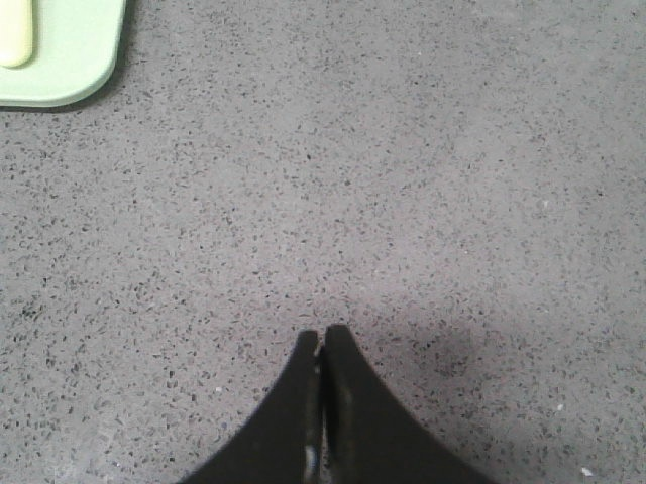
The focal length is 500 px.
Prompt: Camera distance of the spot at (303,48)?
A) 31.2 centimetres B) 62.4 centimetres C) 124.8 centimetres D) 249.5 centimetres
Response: A

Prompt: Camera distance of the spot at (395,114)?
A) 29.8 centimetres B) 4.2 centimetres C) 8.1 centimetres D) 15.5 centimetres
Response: A

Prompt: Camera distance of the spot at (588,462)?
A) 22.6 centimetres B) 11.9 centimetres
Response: A

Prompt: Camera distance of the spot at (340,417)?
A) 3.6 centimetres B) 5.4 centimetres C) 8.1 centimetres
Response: C

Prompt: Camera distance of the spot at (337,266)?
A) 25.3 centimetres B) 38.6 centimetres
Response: A

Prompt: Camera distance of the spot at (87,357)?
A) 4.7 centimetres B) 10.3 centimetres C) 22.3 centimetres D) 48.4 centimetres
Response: C

